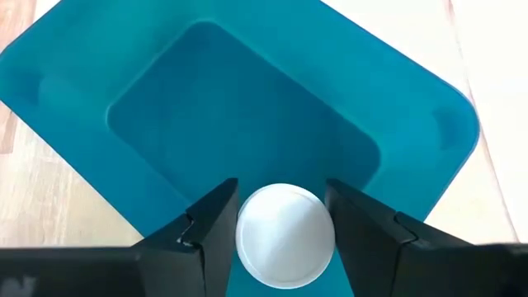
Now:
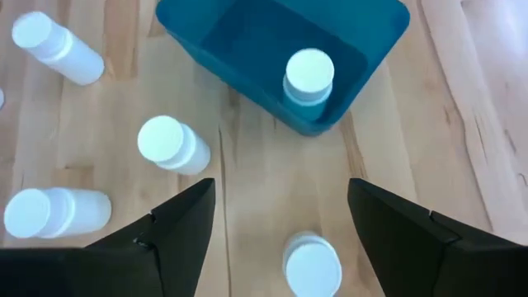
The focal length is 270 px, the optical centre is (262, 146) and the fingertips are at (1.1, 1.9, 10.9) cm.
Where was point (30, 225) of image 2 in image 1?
out of view
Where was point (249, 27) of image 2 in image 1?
[197, 85]
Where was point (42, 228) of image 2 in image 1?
out of view
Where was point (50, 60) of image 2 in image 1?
out of view
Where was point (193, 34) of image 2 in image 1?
[98, 96]
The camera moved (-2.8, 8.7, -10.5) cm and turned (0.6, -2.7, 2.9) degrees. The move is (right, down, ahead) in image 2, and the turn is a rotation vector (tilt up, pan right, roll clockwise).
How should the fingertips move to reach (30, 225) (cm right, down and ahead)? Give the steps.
Match in image 1: out of view, so can't triangulate
Estimated depth ≈ 19.2 cm
Right of the camera ≈ -16.7 cm
Down from the camera ≈ 5.7 cm
From the fingertips = (right, down, depth) − fingertips = (-16.7, 5.7, 19.2) − (1.1, 1.9, 10.9) = (-17.8, 3.8, 8.3) cm
Between the fingers? no
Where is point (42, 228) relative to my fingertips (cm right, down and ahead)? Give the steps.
Match in image 1: out of view, so can't triangulate
Estimated depth ≈ 19.2 cm
Right of the camera ≈ -15.9 cm
Down from the camera ≈ 5.9 cm
From the fingertips = (right, down, depth) − fingertips = (-15.9, 5.9, 19.2) − (1.1, 1.9, 10.9) = (-17.0, 4.0, 8.3) cm
Between the fingers? no
